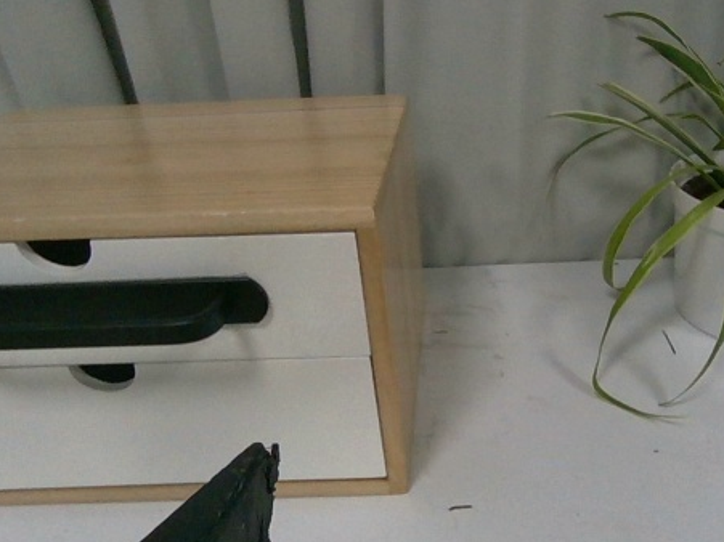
you're the gripper. is the handle less than 20 cm from your fingertips?
Answer:
No.
you're the gripper. is the drawer @ (26, 427) less than 62 cm from your fingertips?
Answer:
Yes.
